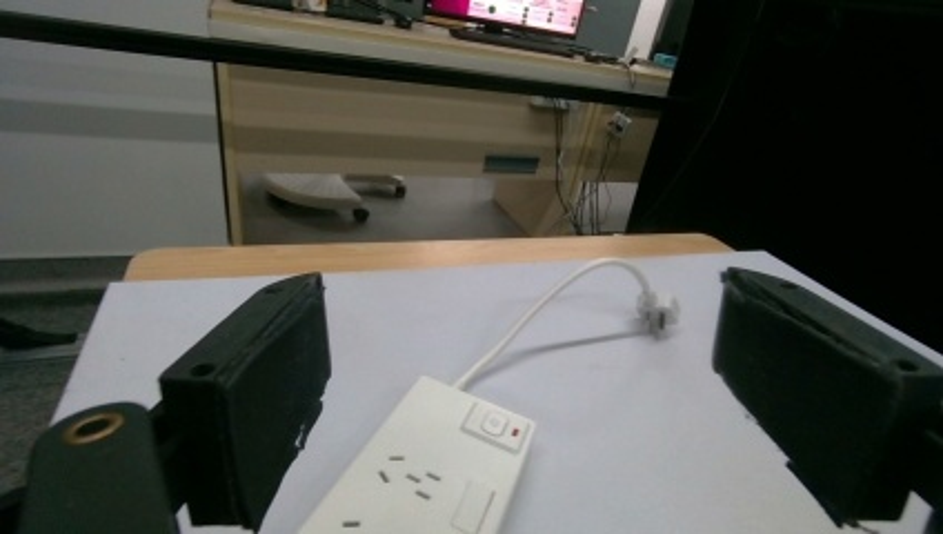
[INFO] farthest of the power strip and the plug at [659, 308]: The plug.
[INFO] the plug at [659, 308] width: 0.04 m.
